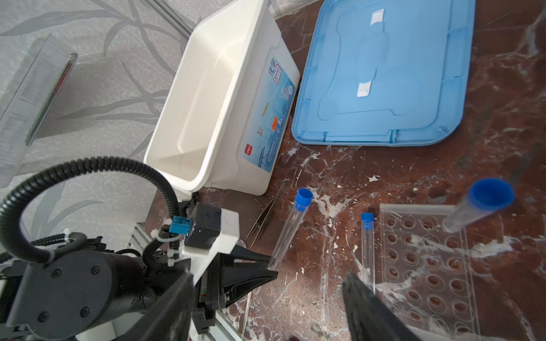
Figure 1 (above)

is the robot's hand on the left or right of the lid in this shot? Left.
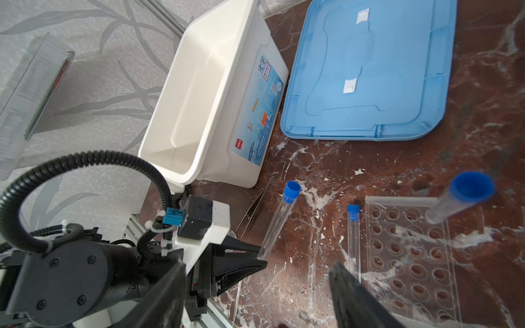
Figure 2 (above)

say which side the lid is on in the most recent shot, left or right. Right.
